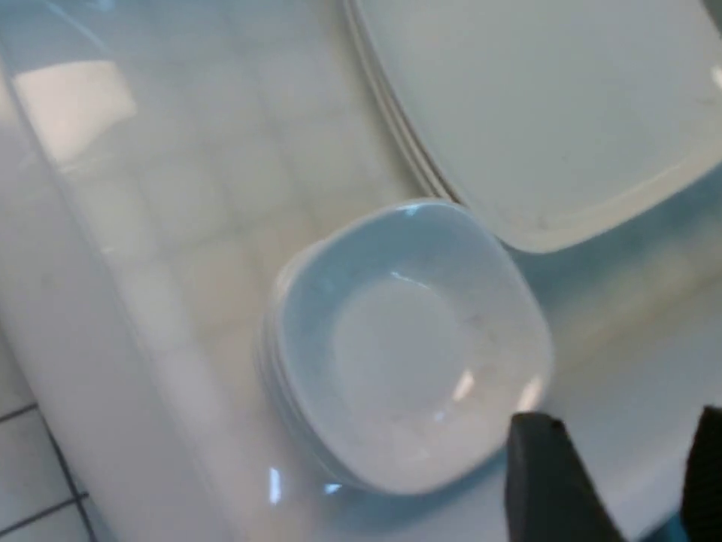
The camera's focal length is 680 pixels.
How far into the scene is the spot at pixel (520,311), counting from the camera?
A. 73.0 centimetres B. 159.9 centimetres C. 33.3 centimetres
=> C
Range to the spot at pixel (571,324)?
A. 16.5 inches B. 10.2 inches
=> A
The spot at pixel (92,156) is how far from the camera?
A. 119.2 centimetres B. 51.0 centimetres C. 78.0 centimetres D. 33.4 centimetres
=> D
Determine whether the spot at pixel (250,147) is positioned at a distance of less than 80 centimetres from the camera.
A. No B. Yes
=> B
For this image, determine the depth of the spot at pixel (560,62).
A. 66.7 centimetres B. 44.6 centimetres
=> B
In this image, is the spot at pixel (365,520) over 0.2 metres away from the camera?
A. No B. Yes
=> B
